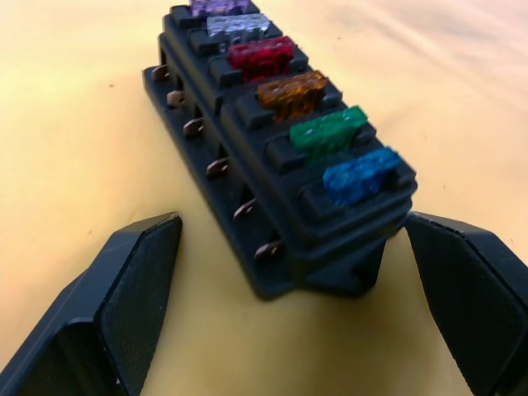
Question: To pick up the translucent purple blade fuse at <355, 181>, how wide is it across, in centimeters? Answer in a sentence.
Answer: Width-wise, the translucent purple blade fuse at <355, 181> comes in at 1.0 cm.

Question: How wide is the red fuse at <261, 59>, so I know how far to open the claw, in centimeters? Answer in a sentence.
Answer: The real width of the red fuse at <261, 59> is roughly 1.1 cm.

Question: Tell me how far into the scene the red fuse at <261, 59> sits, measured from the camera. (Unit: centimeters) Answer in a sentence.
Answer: The red fuse at <261, 59> is at a depth of 10.0 cm.

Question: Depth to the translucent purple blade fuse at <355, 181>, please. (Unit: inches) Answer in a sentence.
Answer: The translucent purple blade fuse at <355, 181> appears at a camera distance of 3.0 in.

